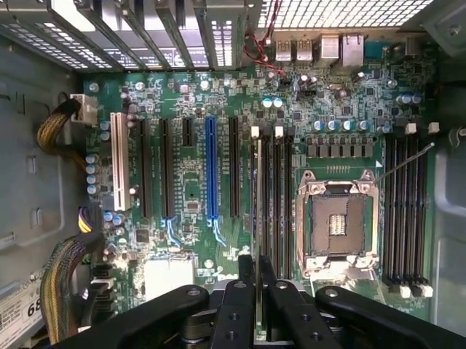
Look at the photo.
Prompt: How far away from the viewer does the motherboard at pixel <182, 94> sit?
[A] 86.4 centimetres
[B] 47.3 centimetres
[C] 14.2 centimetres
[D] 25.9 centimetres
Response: D

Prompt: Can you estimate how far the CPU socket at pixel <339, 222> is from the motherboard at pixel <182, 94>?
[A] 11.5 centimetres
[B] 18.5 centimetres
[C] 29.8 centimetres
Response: B

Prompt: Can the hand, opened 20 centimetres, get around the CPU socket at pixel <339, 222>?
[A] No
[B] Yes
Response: B

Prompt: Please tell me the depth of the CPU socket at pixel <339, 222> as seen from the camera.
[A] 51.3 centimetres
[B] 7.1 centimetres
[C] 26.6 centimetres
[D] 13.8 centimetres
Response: C

